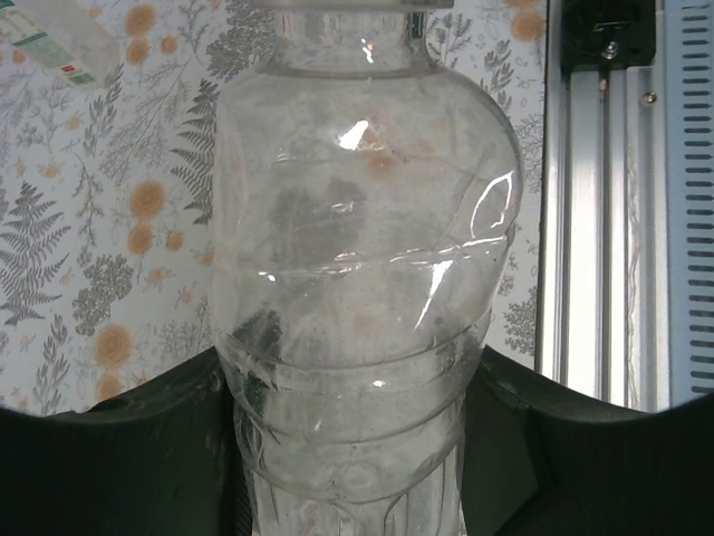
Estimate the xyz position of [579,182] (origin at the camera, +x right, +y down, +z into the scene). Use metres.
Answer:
(0.185, -0.070, 0.354)

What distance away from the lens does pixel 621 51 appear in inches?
14.01

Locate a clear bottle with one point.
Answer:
(368, 280)

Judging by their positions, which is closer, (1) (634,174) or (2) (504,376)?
(2) (504,376)

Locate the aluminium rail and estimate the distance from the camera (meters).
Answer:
(602,223), 0.344 meters

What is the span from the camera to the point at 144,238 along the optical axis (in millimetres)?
431

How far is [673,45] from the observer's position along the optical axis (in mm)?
357

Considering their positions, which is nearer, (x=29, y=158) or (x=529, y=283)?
(x=529, y=283)

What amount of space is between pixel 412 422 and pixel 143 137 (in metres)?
0.472

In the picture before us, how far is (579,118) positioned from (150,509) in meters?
0.404

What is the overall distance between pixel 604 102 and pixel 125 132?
0.462 meters

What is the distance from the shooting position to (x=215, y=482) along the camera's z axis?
8.9cm

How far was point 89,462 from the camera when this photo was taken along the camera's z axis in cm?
5.2

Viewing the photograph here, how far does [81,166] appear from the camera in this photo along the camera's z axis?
464mm

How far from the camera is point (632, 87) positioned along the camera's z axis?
358 mm

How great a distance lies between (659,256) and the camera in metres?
0.331

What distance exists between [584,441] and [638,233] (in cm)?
35.3

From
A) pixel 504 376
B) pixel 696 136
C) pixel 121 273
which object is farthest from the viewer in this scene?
pixel 121 273

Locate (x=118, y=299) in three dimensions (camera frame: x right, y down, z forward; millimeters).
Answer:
(-229, 30, 424)
